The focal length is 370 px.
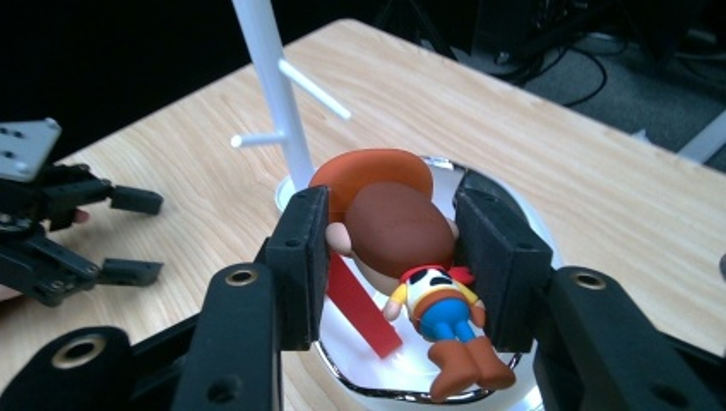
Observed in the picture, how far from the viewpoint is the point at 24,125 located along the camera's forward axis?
0.243 meters

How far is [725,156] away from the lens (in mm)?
1103

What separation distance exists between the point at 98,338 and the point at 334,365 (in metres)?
0.136

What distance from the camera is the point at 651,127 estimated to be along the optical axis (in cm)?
121.3

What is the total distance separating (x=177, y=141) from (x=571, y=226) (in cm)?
40.5

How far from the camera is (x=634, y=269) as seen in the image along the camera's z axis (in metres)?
0.262

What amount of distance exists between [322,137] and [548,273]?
13.36 inches

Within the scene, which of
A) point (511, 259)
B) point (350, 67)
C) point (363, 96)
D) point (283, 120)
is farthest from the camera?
point (350, 67)

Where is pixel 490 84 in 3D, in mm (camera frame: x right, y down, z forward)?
(144, -135, 417)

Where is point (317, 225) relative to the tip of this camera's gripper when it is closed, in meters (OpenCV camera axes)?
(-0.019, -0.002, -0.025)

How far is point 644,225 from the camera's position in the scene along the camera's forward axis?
0.929 feet

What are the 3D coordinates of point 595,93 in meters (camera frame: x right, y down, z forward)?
(0.843, -0.406, 1.339)

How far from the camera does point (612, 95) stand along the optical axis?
1330mm

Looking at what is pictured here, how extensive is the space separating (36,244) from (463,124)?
0.367 meters

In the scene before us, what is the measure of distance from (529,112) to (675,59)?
1528 mm

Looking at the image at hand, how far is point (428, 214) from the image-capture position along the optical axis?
0.100m

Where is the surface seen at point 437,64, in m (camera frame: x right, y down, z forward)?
(0.092, -0.173, 0.456)

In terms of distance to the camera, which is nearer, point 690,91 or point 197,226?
point 197,226

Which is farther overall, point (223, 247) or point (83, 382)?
point (223, 247)

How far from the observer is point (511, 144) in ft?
1.162

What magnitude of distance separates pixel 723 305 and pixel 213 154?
44.0 cm

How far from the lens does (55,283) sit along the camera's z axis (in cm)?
24.2

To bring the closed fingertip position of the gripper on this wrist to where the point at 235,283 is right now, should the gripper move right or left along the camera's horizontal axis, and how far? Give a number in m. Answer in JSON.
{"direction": "left", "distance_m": 0.032}

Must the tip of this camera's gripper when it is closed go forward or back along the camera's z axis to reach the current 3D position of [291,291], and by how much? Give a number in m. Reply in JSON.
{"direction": "back", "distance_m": 0.036}

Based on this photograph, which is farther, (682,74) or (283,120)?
(682,74)

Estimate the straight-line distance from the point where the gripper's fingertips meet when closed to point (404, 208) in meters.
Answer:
0.013

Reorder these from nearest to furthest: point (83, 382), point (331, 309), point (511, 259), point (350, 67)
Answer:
point (83, 382)
point (511, 259)
point (331, 309)
point (350, 67)
